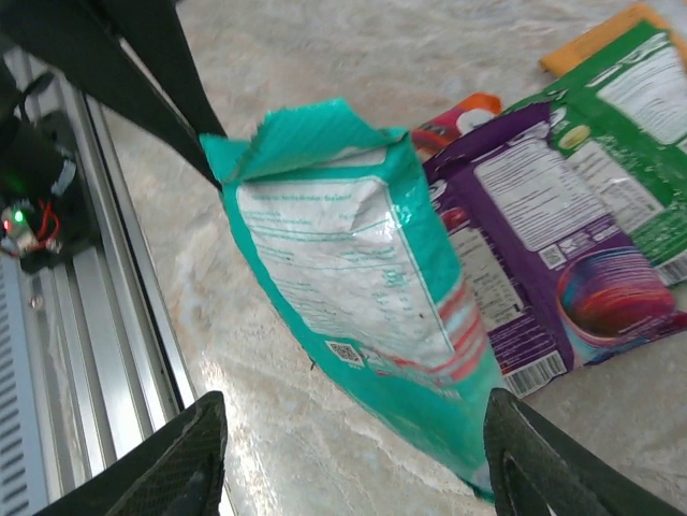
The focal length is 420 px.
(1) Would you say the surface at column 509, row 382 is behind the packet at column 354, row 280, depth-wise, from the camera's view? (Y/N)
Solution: Y
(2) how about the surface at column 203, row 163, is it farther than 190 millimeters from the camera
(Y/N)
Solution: N
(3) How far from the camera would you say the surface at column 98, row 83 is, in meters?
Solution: 0.114 meters
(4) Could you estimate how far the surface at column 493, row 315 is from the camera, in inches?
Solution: 9.5 inches
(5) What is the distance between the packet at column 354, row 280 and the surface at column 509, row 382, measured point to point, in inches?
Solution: 6.7 inches
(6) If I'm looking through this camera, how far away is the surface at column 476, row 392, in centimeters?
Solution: 11.4 centimeters
